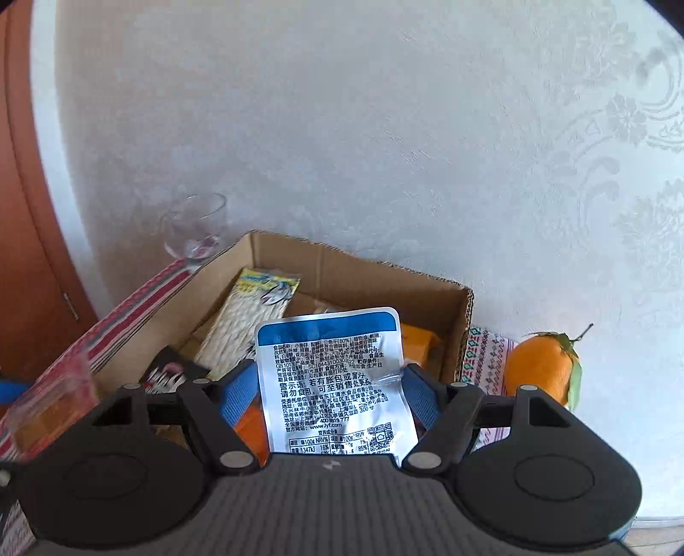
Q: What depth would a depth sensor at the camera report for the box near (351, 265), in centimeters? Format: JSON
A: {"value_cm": 32.8}
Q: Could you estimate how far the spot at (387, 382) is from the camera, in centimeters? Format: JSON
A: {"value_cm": 14.1}
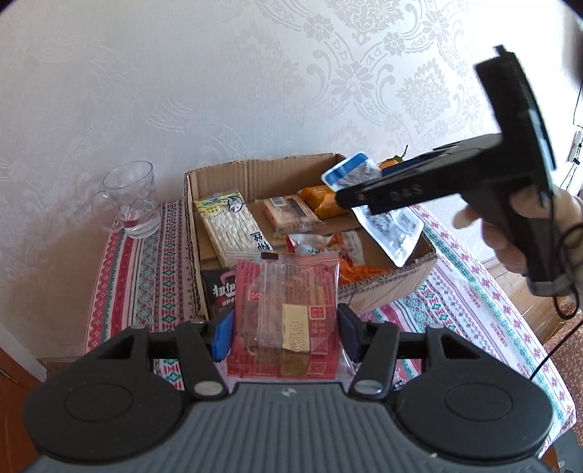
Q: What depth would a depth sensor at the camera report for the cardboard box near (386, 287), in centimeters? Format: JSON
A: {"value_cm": 25.6}
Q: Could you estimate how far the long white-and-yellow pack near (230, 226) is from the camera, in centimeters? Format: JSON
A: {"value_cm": 33.9}
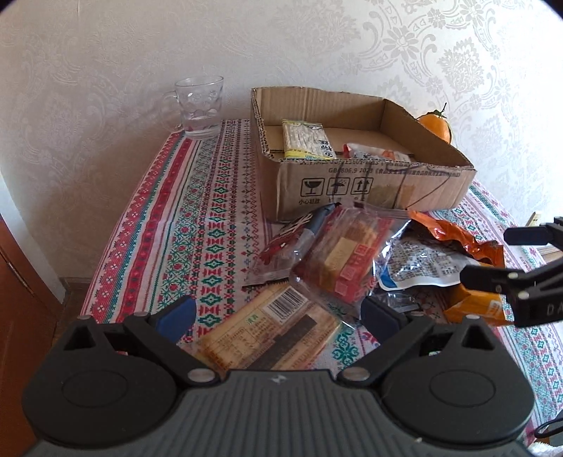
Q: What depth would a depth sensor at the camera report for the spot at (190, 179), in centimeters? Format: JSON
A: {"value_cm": 30.8}
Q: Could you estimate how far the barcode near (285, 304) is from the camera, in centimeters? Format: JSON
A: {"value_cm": 16.8}
